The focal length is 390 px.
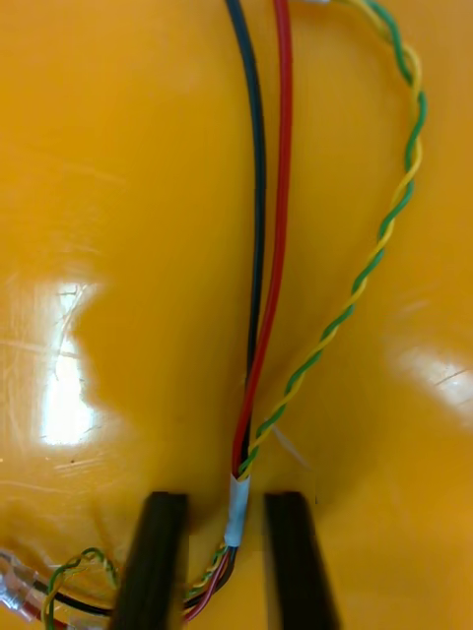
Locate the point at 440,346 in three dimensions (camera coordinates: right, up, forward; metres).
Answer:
(0.045, -0.007, 0.081)

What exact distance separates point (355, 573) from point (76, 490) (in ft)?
0.27

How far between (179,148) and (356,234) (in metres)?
0.04

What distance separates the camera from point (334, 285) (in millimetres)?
75

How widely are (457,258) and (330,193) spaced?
0.092 ft

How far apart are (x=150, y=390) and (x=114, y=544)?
0.176 ft

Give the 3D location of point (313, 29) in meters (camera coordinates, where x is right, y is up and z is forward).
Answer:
(0.013, 0.043, 0.058)

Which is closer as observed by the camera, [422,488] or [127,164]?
[127,164]

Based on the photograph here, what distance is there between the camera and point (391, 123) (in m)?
0.06

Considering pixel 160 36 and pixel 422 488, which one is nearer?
pixel 160 36

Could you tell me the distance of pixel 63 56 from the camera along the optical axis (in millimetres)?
59

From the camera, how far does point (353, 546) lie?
0.11 meters

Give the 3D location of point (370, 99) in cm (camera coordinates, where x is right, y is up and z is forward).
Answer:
(2.3, 3.5, 6.2)

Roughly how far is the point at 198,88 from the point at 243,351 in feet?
0.16

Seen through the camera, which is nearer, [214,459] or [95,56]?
[95,56]

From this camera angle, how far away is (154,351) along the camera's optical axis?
8.1cm

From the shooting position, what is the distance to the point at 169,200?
68 mm

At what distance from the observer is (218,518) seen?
0.10 m

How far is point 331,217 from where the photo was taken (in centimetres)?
7.0

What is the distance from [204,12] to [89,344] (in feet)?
0.20

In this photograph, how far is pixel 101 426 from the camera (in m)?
0.09
